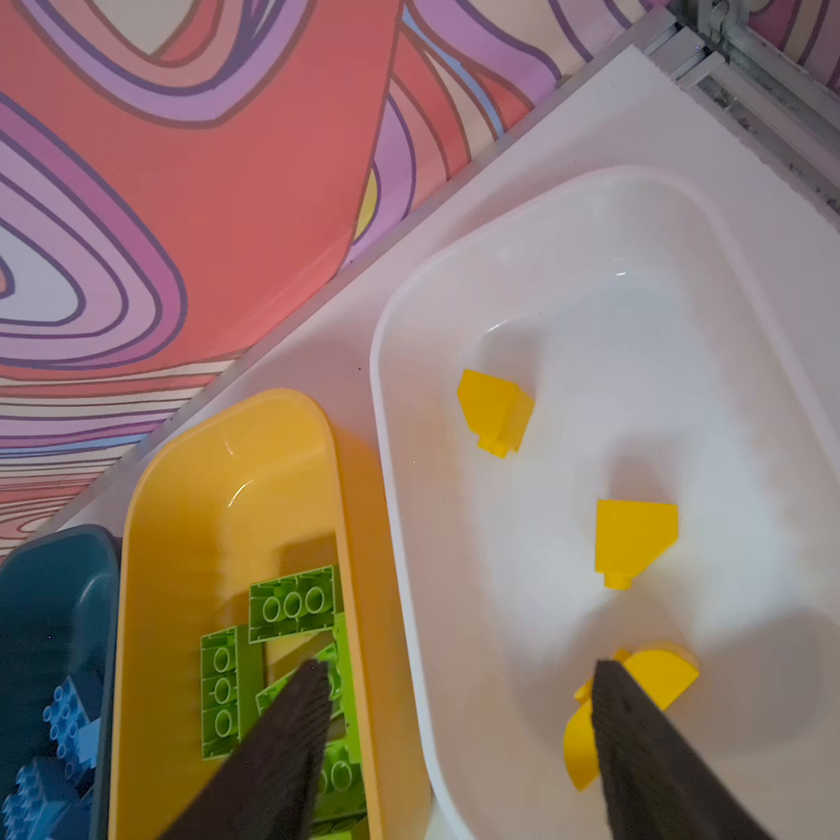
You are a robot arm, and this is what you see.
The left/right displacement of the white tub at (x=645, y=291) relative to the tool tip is 10.4 cm right.
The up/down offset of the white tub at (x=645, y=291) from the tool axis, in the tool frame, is 3.3 cm up.
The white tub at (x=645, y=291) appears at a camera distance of 24.6 cm.
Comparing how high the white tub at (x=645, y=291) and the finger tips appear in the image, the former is higher.
